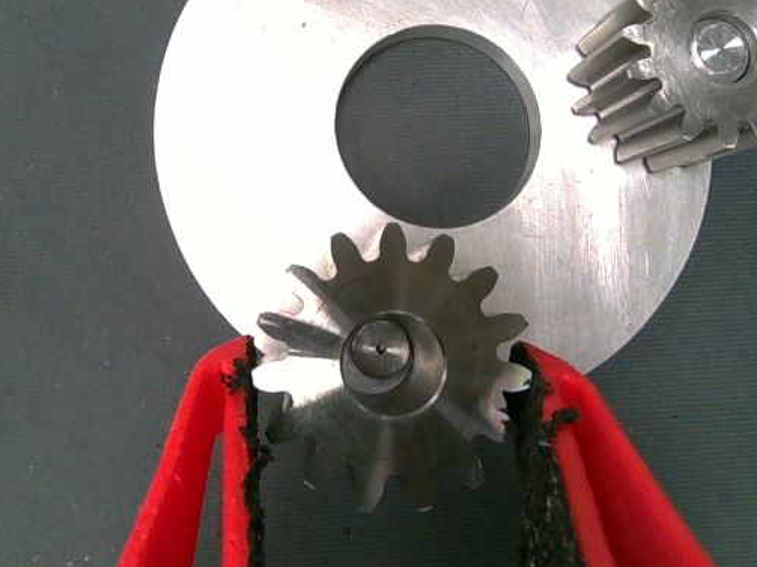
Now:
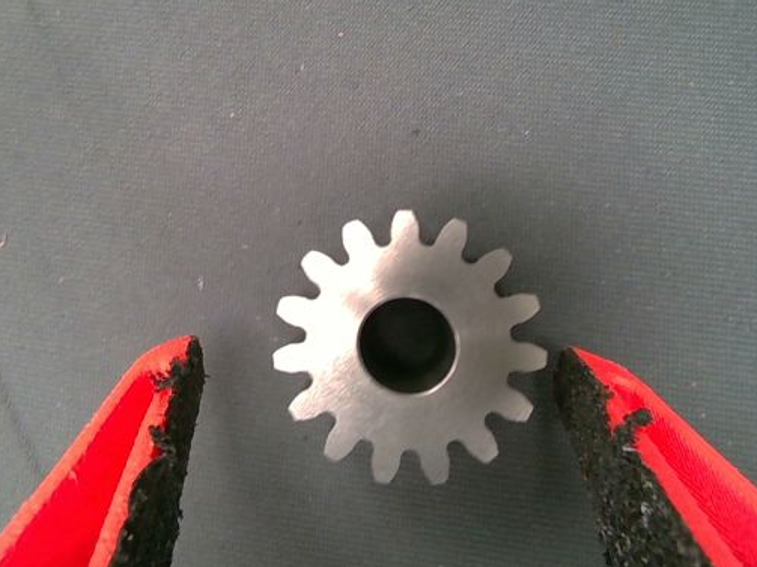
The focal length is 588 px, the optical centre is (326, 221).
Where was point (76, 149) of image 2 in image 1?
out of view
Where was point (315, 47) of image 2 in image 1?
out of view
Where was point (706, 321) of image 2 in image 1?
[82, 268]
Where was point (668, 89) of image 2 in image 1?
[42, 94]
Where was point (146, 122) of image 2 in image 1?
out of view
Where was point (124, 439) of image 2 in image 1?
on the gripper
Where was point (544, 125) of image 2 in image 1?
out of view
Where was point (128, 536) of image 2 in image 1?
on the gripper
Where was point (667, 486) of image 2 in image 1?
on the gripper
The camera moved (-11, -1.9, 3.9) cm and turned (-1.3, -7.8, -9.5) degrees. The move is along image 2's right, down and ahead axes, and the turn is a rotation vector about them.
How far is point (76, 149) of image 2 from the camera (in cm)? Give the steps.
Match in image 1: out of view, so can't triangulate
Estimated depth ≈ 12.1 cm
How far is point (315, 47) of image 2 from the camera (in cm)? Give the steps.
Match in image 1: out of view, so can't triangulate
Estimated depth ≈ 11.9 cm
